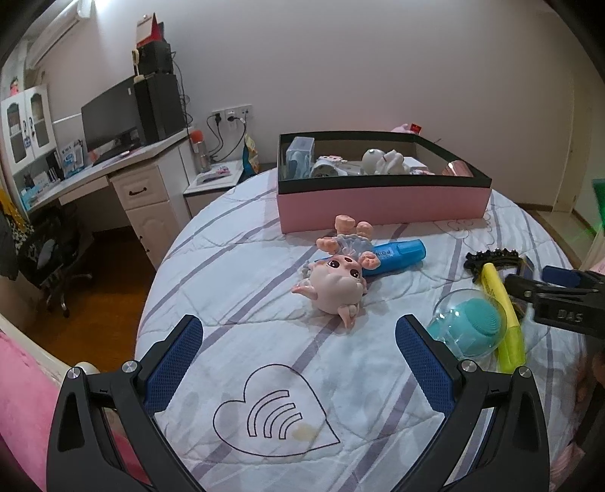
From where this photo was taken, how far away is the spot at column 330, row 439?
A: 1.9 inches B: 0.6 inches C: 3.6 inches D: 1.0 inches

C

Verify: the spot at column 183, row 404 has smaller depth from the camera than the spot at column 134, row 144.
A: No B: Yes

B

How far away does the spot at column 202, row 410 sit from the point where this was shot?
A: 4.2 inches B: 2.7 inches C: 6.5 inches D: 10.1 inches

A

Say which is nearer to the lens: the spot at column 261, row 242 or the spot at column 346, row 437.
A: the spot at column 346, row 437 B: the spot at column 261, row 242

A

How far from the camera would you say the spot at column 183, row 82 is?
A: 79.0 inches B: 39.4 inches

B

